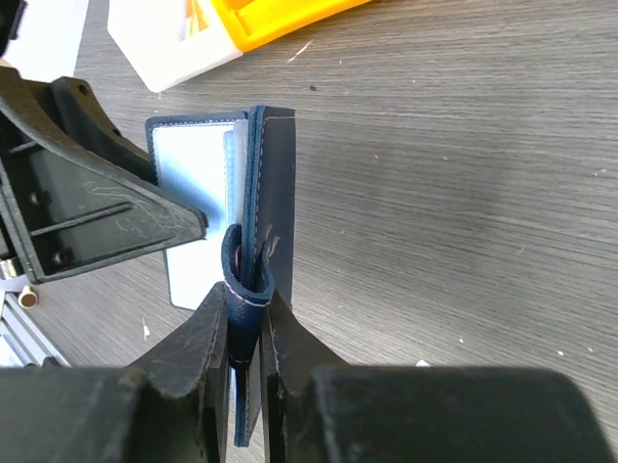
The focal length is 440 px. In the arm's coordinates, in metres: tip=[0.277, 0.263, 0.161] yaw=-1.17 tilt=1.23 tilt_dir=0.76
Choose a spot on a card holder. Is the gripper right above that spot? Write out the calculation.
Card holder: at (221, 153)
Where the gripper would land: (428, 313)
Error right in the image ~ -0.028 m
Error up in the image ~ 0.064 m
Image right, in the arm's axes = (cos(yaw), sin(yaw)) = (cos(-1.17), sin(-1.17)) = (0.390, -0.921)
Image up, in the arm's axes = (-sin(yaw), cos(yaw)) = (0.921, 0.390)
Move = error right * image right + error up * image up = -0.028 * (0.390, -0.921) + 0.064 * (0.921, 0.390) = (0.048, 0.051) m
New position = tip + move = (0.277, 0.263) + (0.048, 0.051) = (0.325, 0.314) m
Length of the move = sqrt(0.048**2 + 0.051**2) = 0.070 m
Lined up (within 0.02 m)? 0.070 >= 0.02, so no
